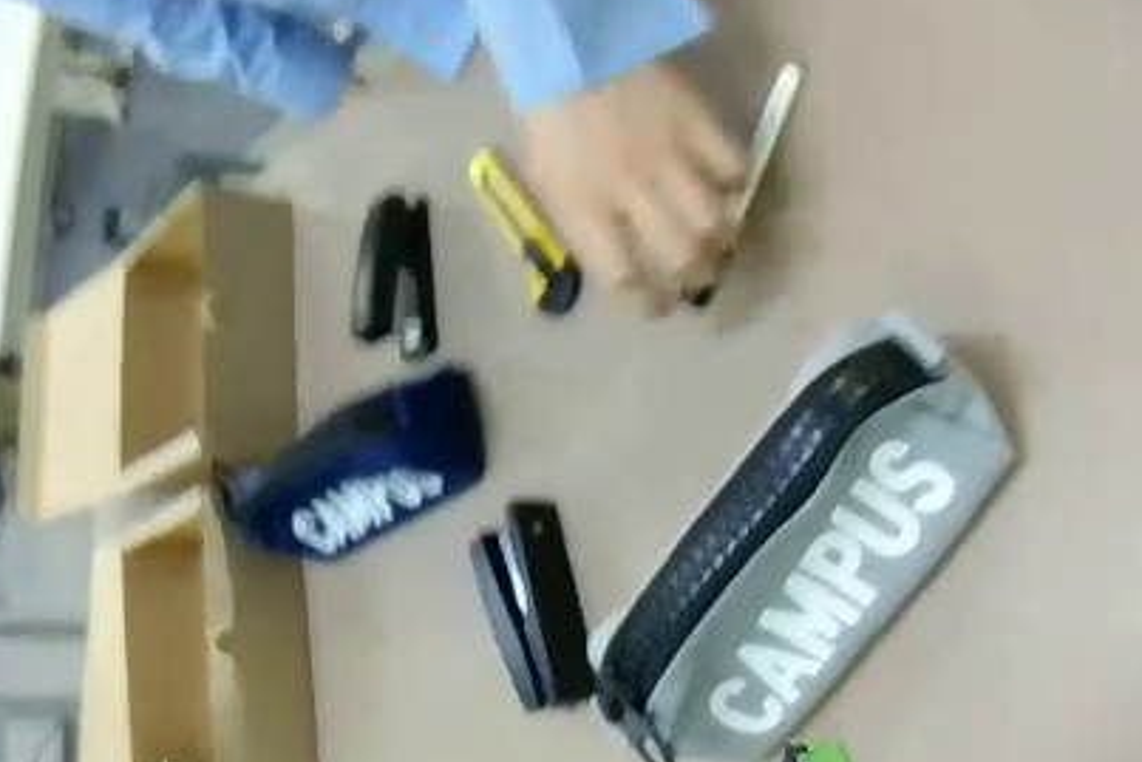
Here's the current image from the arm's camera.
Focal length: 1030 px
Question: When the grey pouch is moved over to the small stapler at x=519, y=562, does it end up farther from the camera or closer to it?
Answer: farther

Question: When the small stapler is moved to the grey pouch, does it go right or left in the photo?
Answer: right

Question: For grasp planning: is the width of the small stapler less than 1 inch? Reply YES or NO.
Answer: NO

